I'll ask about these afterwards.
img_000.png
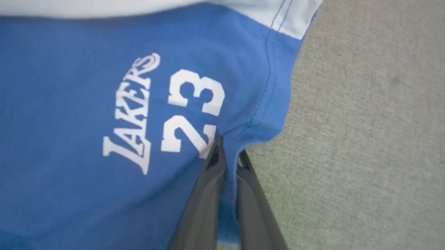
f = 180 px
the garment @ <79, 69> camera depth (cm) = 8.6
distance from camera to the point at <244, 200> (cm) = 6.8
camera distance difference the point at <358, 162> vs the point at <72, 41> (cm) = 2.0
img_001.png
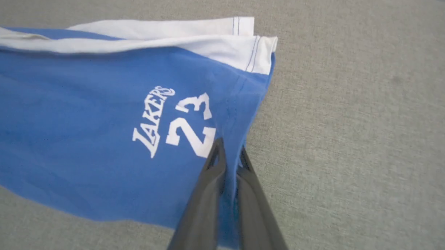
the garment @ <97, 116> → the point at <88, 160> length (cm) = 3.4
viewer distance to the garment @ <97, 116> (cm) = 13.9
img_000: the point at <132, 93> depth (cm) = 8.9
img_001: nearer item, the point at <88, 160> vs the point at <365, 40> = point at <88, 160>
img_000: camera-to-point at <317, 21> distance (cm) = 11.4
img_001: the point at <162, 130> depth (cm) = 12.9
